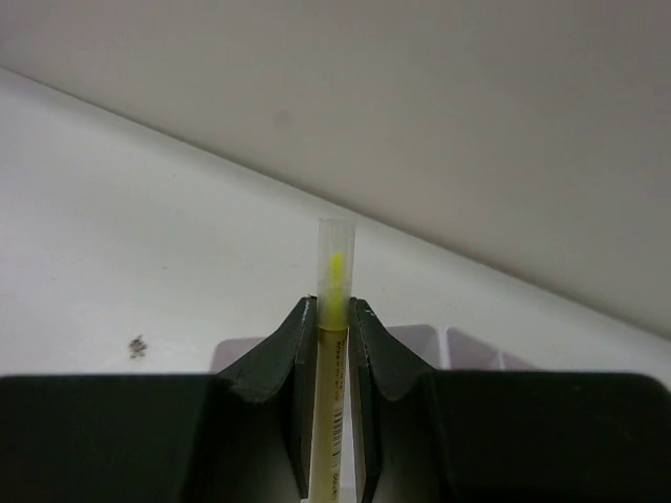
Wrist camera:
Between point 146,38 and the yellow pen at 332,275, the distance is 44.1 cm.
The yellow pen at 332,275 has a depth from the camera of 14.3 cm.
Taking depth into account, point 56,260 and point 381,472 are 43.8 cm apart.
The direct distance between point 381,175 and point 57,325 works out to 34.5 cm.
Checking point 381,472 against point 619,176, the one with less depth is point 381,472.
